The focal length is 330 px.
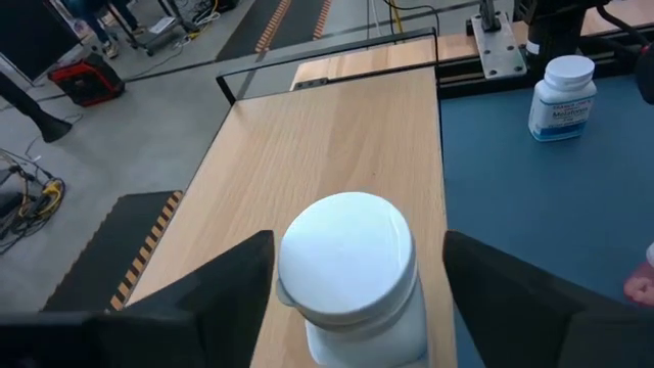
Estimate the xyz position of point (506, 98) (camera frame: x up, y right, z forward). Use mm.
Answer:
(118, 236, 439)

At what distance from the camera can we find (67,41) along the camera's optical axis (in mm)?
3681

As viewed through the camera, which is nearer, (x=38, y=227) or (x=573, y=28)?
(x=573, y=28)

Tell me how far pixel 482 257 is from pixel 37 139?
159.46 inches

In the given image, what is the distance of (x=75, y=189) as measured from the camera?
7.571ft

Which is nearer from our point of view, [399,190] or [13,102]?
[399,190]

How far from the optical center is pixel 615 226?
0.966ft

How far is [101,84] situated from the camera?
119.16 inches

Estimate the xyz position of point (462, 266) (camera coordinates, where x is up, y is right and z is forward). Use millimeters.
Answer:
(-22, 37, 93)

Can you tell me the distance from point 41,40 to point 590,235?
15.878 feet

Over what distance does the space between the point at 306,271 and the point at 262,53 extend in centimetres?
296.9

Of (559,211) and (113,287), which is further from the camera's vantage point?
(113,287)

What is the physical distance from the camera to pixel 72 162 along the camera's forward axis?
258.8 centimetres

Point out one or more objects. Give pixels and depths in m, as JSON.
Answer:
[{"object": "white-capped bottle", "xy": [347, 271], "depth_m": 0.088}, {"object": "shelf", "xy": [306, 143], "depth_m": 0.263}]

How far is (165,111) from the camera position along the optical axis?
2.64 meters

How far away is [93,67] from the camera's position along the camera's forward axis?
9.604ft

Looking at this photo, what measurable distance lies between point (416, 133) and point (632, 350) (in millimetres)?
198

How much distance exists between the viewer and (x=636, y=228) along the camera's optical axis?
0.946 ft
